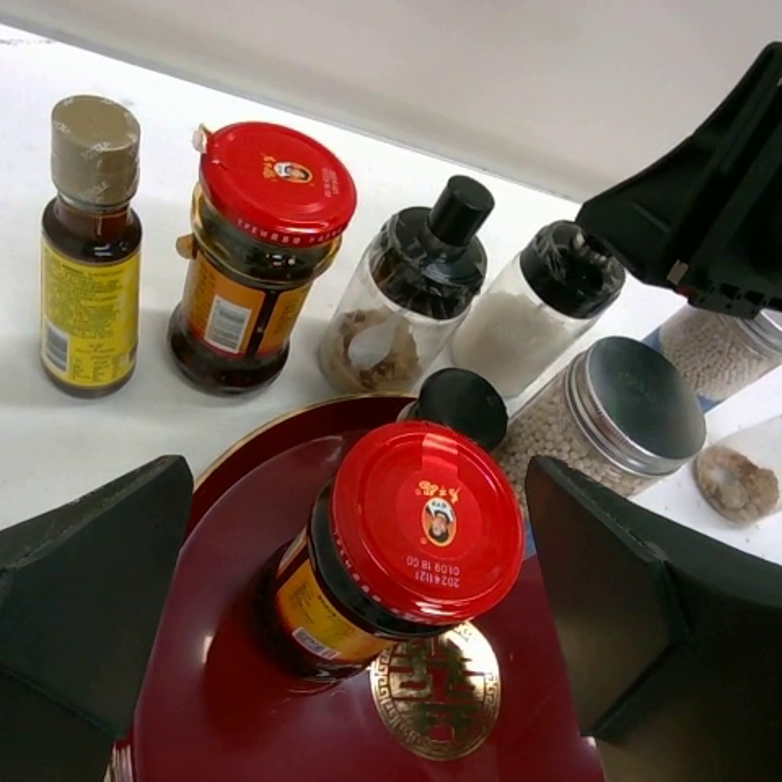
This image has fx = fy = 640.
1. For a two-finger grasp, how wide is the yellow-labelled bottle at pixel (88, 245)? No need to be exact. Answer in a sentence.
The yellow-labelled bottle at pixel (88, 245) has a width of 4 centimeters.
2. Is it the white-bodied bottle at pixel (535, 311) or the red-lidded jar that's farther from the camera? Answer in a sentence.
Out of the white-bodied bottle at pixel (535, 311) and the red-lidded jar, the one further from the camera is the white-bodied bottle.
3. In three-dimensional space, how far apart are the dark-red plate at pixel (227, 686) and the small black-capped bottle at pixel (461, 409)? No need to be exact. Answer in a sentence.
Taking depth into account, the dark-red plate and the small black-capped bottle at pixel (461, 409) are 16 centimeters apart.
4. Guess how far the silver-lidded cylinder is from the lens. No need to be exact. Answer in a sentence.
The photo places the silver-lidded cylinder at a depth of 23 centimeters.
